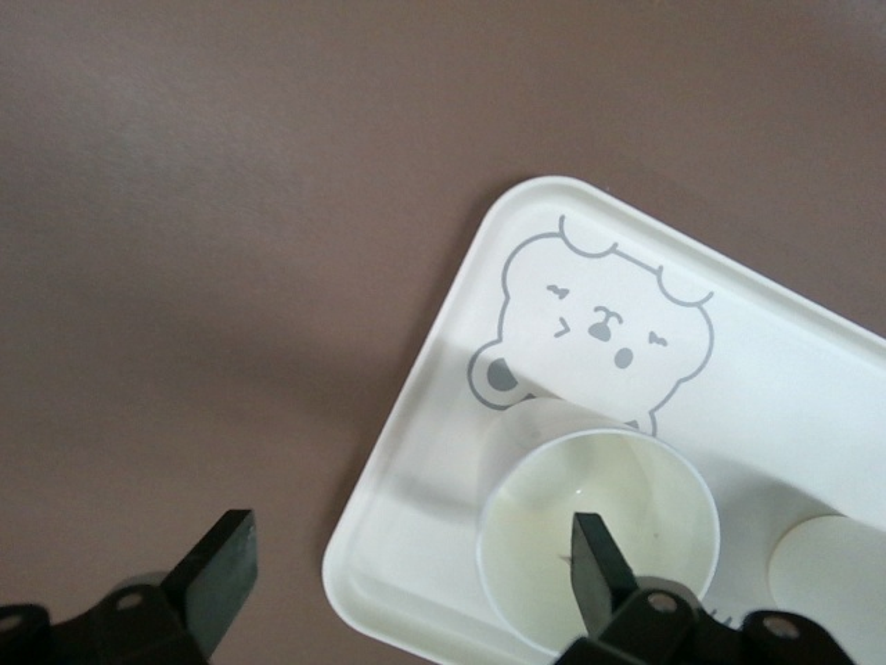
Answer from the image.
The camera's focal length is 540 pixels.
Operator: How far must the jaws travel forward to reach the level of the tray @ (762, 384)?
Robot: Roughly 8.5 cm.
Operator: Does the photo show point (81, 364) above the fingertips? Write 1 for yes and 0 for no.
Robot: 1.
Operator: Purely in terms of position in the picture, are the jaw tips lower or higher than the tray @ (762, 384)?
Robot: The jaw tips are lower in the picture.
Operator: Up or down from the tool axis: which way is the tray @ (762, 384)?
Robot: It's up in the gripper's frame.
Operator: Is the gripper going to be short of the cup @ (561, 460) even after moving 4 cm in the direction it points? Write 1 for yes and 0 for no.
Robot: 1
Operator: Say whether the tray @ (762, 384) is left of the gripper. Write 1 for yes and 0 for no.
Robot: 0
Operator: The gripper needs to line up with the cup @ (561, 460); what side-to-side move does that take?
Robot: My estimate is 6.2 cm right.
